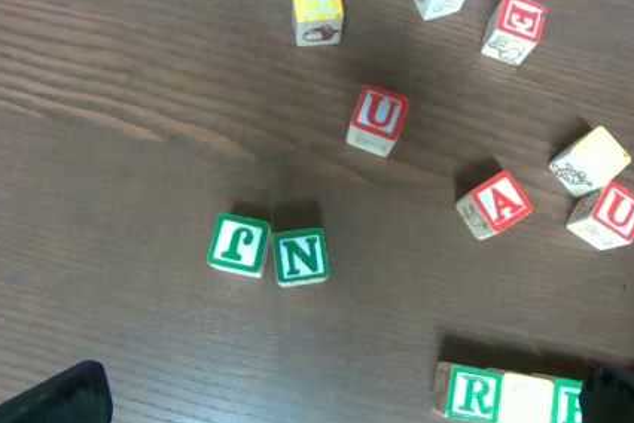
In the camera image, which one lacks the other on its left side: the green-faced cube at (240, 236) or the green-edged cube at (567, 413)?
the green-faced cube

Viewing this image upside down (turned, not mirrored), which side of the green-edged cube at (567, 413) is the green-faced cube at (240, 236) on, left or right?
right

